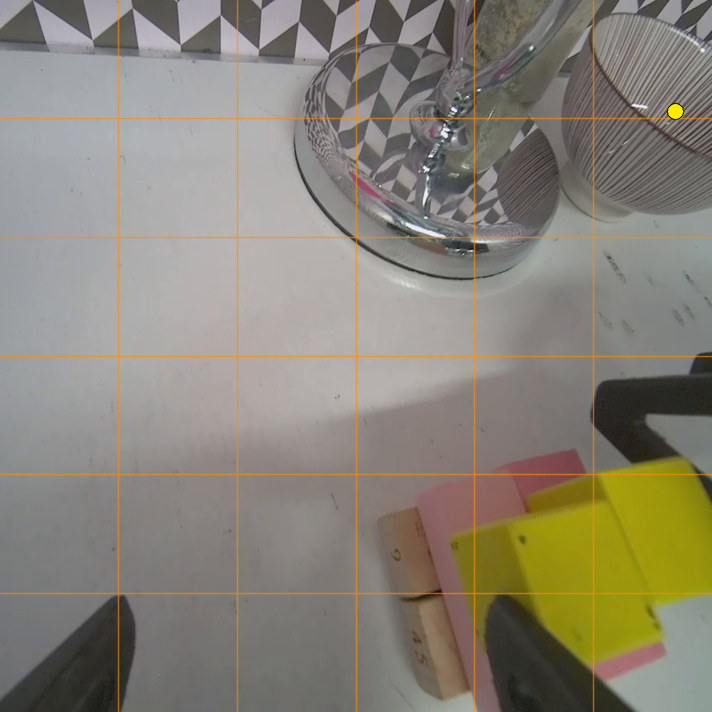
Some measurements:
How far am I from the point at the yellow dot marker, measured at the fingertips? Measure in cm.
~34.7 cm
